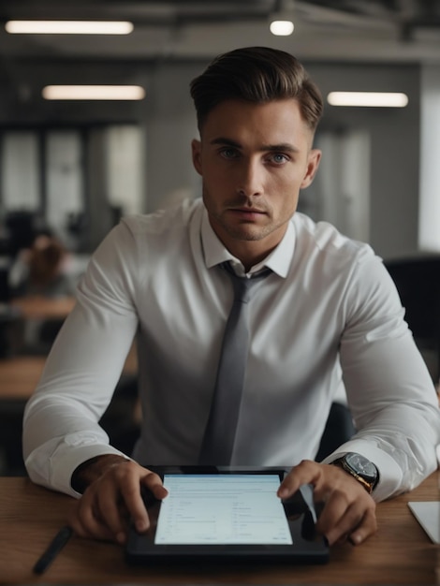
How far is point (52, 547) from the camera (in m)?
0.89
